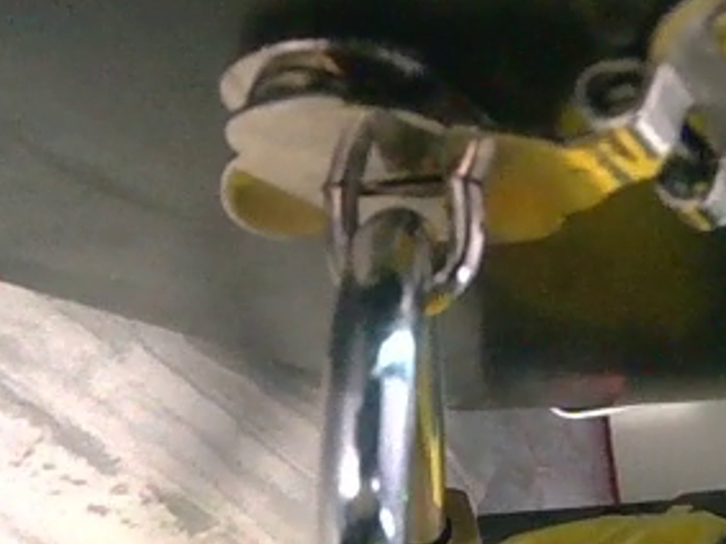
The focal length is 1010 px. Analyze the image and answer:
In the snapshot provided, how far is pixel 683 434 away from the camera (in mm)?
252

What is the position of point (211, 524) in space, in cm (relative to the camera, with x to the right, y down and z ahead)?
(-2.2, 3.6, 14.3)

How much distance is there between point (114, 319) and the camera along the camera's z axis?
0.129m

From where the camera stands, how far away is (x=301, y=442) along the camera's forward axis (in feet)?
0.526

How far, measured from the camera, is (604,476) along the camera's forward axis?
266 millimetres

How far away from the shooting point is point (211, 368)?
14.4cm

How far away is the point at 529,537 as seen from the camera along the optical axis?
158 millimetres

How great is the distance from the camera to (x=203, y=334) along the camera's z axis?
0.136 meters

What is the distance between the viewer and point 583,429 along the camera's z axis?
0.256m

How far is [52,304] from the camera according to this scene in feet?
0.399
